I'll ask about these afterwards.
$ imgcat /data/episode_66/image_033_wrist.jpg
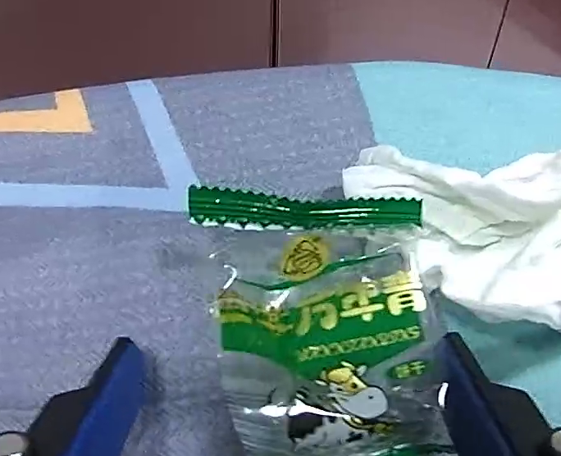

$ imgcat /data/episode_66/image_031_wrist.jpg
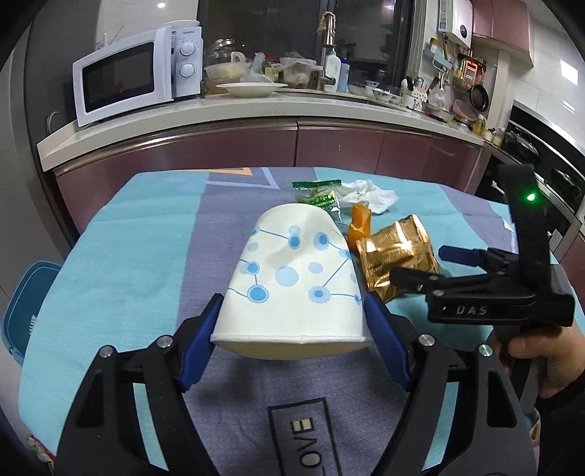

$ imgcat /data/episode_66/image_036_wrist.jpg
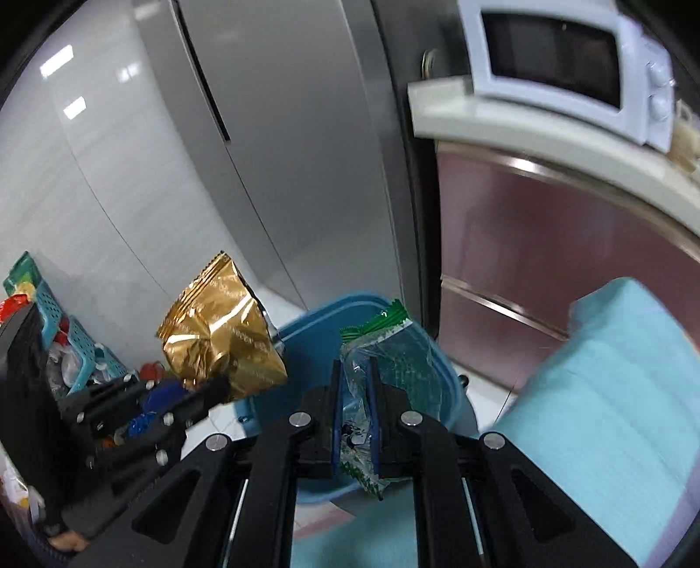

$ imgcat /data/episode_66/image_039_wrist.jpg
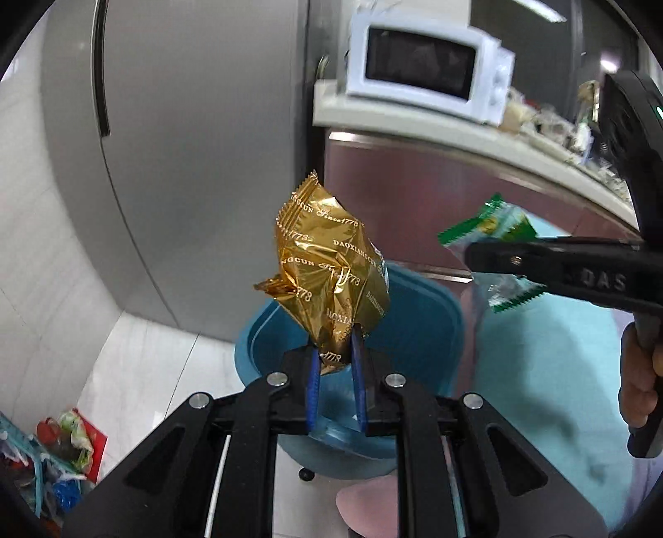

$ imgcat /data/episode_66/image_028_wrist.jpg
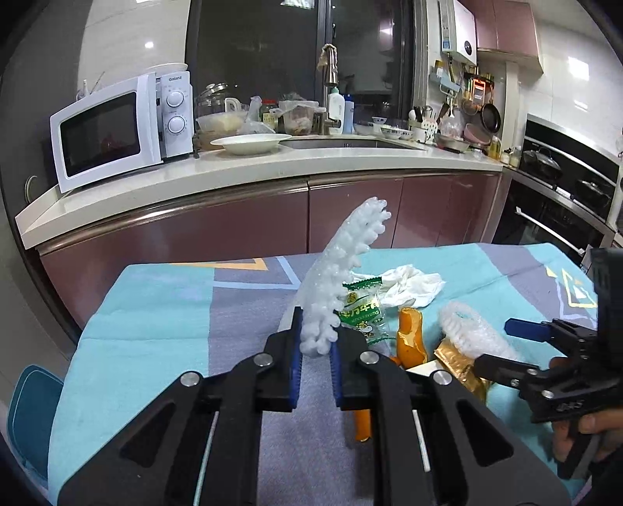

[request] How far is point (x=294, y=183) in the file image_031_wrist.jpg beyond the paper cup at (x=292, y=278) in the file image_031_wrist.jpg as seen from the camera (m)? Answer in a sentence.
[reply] It's 0.180 metres farther away.
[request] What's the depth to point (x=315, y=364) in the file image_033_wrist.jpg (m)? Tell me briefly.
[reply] Roughly 0.101 metres from the viewpoint.
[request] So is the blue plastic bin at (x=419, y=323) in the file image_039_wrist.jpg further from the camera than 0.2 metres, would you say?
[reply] Yes
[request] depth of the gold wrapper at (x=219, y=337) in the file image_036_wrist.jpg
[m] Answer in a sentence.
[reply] The camera is 0.148 metres from the gold wrapper at (x=219, y=337) in the file image_036_wrist.jpg.
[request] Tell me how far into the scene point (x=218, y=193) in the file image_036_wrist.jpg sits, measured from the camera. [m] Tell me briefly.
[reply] Maybe 0.871 metres.
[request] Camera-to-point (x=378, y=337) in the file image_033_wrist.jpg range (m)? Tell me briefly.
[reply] 0.103 metres.
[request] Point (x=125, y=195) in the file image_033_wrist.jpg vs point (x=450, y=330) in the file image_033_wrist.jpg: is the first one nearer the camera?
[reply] No
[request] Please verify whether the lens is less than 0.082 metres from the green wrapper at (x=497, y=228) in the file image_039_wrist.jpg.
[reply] No
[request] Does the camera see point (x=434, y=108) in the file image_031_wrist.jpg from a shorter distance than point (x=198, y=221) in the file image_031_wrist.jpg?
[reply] No
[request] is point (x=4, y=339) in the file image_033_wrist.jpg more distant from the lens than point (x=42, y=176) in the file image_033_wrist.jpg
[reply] No
